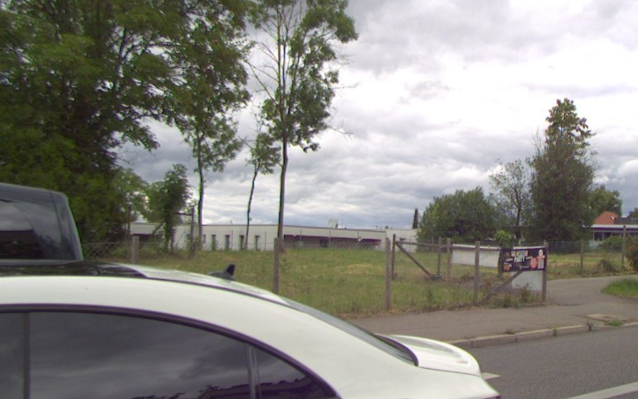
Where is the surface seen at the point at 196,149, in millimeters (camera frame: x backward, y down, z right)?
(-40785, -2773, -7109)

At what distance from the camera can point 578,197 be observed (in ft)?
189

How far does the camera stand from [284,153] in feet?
111

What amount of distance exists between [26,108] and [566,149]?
45846 mm

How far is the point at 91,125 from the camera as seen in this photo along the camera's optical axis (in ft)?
88.6

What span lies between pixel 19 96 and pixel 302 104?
13.2m

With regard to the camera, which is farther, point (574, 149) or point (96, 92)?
point (574, 149)

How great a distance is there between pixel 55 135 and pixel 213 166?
16288 millimetres

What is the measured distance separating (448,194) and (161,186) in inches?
1279

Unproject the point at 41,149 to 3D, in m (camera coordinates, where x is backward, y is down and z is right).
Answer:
(-24.25, -1.61, -9.34)

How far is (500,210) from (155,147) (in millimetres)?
40162

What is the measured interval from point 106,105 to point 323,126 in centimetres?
1018

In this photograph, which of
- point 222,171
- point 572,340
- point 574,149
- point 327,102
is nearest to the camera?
point 572,340

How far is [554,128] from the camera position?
63.3 meters

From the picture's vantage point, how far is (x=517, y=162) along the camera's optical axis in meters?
58.9

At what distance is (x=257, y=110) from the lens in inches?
1664

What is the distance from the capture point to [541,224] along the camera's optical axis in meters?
57.3

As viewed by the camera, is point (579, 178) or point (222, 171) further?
point (579, 178)

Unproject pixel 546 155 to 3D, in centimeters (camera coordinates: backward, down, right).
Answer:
(-5667, -382, 2028)

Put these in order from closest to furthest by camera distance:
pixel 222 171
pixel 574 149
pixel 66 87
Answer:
pixel 66 87 → pixel 222 171 → pixel 574 149

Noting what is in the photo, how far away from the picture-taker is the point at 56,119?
2511 centimetres

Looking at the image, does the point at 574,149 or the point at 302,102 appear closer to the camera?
the point at 302,102

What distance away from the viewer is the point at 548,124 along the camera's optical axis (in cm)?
6401
